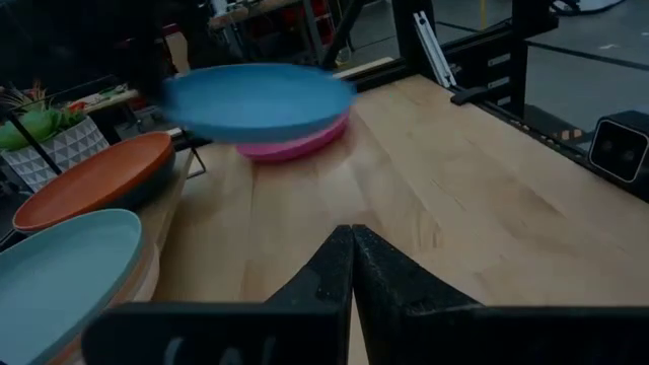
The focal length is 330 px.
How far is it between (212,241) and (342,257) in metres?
0.333

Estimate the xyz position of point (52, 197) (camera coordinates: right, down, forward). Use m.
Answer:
(-0.339, 0.015, 0.401)

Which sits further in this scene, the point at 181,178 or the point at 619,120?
the point at 181,178

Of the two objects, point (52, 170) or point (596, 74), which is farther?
point (596, 74)

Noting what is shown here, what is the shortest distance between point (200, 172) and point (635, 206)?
1.782 feet

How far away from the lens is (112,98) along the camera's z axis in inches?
100.26

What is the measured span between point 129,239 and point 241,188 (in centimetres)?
18.6

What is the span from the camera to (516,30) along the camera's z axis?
635 millimetres

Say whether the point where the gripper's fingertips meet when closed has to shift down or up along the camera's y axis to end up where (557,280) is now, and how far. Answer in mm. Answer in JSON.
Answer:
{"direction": "down", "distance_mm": 49}

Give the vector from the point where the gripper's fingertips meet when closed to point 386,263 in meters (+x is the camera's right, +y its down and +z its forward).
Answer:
(0.004, -0.001, -0.033)

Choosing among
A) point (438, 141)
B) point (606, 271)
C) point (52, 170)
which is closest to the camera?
point (606, 271)

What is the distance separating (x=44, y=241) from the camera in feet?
1.024

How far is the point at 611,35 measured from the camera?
8.750 feet

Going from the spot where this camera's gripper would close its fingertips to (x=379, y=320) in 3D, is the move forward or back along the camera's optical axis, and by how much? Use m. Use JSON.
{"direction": "back", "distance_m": 0.037}

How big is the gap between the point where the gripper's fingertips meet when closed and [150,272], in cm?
21.9

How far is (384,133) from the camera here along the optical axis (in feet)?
1.611

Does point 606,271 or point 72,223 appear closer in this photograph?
point 606,271

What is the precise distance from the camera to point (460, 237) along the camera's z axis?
28.8 centimetres

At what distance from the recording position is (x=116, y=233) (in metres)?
0.309

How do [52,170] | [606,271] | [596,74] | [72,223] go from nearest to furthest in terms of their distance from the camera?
[606,271]
[72,223]
[52,170]
[596,74]

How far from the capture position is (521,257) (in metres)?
0.255

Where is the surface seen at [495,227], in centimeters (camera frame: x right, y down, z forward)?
(14.8, 3.7, 28.7)

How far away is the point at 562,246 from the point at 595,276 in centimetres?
3.1

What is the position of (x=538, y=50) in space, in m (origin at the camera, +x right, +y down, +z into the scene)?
(1.866, -1.189, 2.855)

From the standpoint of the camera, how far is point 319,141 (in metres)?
0.497

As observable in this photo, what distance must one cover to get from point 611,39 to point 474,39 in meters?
2.940

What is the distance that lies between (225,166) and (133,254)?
309mm
